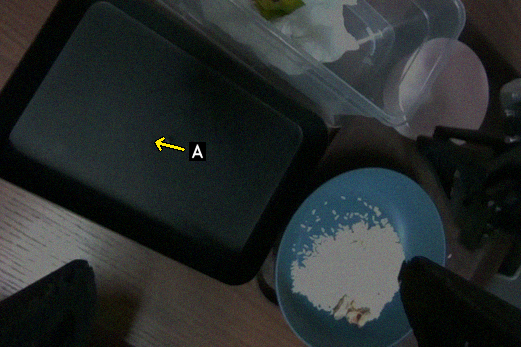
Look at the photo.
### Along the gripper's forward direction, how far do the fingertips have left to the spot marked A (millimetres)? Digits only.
248

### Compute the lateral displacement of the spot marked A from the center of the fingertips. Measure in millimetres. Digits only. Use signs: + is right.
-89

